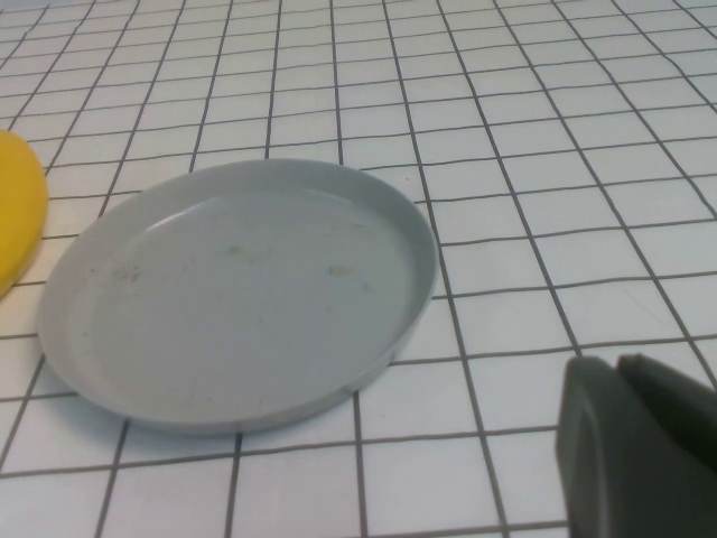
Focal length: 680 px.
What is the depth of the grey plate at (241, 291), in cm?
31.0
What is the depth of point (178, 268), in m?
0.354
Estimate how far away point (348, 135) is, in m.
0.448
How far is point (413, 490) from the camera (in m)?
0.249
